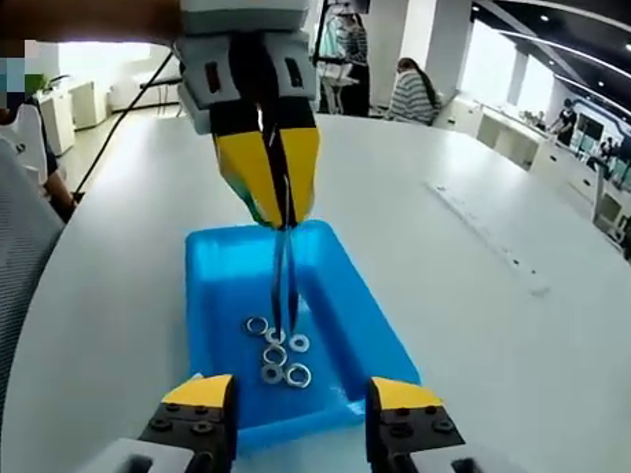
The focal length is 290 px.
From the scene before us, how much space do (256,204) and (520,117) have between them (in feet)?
19.000

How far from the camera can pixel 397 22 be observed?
343.1cm

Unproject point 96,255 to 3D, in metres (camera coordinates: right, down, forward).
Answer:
(-0.237, 0.017, 0.250)

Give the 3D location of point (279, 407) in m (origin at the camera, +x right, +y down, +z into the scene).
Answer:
(-0.023, 0.112, 0.166)

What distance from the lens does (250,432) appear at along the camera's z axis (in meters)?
0.109

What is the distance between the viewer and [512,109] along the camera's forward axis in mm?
4087

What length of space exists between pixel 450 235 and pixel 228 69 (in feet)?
1.125

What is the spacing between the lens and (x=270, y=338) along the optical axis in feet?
0.678

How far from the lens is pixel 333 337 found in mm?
217

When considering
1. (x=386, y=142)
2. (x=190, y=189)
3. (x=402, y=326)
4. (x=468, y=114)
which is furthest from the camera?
(x=468, y=114)

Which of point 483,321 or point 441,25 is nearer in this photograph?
point 483,321

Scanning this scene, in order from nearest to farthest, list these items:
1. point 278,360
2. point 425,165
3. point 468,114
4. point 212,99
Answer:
point 212,99, point 278,360, point 425,165, point 468,114

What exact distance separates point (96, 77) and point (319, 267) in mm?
4789

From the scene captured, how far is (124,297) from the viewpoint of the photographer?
216 millimetres

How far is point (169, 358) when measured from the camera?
0.182 meters

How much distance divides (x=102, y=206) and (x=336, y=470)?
406 millimetres

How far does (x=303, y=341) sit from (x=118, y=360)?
0.146m

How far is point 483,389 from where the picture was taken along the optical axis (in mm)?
188

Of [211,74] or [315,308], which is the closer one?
[211,74]

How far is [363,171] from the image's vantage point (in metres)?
0.500

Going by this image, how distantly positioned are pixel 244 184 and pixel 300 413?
145 millimetres

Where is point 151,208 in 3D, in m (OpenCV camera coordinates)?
(-0.211, -0.039, 0.333)

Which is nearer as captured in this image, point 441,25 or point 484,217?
point 484,217
